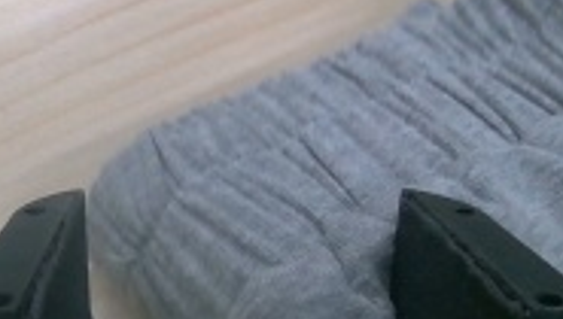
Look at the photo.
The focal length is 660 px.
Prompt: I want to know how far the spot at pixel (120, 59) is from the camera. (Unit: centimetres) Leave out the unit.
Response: 18.1

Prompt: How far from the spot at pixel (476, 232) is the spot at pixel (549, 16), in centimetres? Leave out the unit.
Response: 9.8

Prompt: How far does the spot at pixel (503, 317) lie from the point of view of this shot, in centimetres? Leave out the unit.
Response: 7.4

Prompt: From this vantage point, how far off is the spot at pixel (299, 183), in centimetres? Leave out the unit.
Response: 12.5

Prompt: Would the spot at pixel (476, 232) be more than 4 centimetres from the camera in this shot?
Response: yes

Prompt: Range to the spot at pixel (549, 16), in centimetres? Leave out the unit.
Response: 16.9

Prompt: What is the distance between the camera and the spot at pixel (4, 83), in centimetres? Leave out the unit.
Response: 16.7

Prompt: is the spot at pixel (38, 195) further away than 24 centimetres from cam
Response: no

